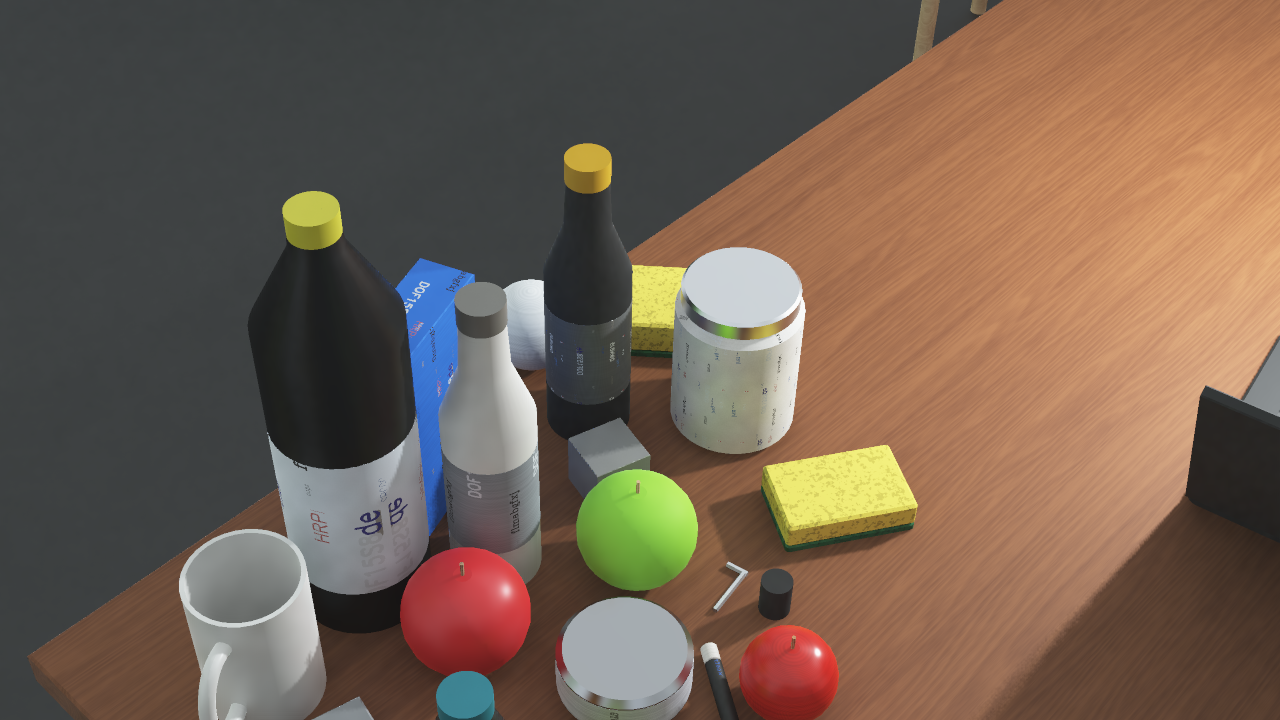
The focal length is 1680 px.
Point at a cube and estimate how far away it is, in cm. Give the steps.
Pixel: (604, 454)
Edge pixels: (568, 471), (638, 441)
Span in pixels = sqrt((638 - 568)^2 + (471 - 441)^2) = 76 px
Actual span: about 5.4 cm
Depth = focal length * actual span / span in pixels = 1680 * 5.4 / 76 = 119.4 cm
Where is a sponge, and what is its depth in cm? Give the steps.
Pixel: (838, 498)
Edge pixels: (769, 510), (907, 484)
Span in pixels = sqrt((907 - 769)^2 + (510 - 484)^2) = 140 px
Actual span: about 9.6 cm
Depth = focal length * actual span / span in pixels = 1680 * 9.6 / 140 = 115.2 cm
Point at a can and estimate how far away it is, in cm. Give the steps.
Pixel: (624, 661)
Edge pixels: (555, 657), (693, 657)
Span in pixels = 693 - 555 = 138 px
Actual span: about 8.4 cm
Depth = focal length * actual span / span in pixels = 1680 * 8.4 / 138 = 102.3 cm
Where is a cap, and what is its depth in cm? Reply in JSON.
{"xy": [775, 594], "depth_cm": 106.9}
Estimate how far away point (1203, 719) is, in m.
1.039
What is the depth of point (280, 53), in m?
2.962
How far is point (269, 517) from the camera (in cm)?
114.2
